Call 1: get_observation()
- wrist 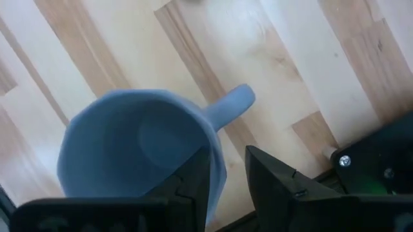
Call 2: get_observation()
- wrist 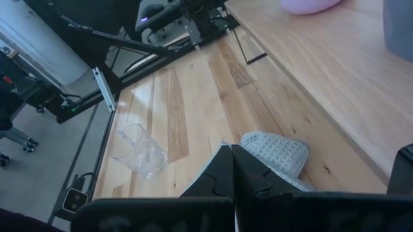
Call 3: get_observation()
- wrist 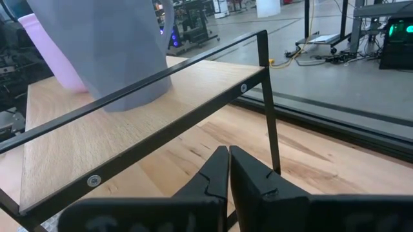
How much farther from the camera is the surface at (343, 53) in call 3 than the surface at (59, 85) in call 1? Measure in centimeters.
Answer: 237cm
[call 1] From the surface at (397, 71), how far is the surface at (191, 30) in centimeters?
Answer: 19cm
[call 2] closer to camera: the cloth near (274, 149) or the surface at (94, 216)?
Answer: the surface at (94, 216)
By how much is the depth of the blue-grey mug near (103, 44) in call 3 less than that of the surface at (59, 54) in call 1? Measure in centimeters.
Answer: 5cm
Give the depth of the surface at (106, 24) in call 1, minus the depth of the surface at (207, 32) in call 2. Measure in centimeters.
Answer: -47cm
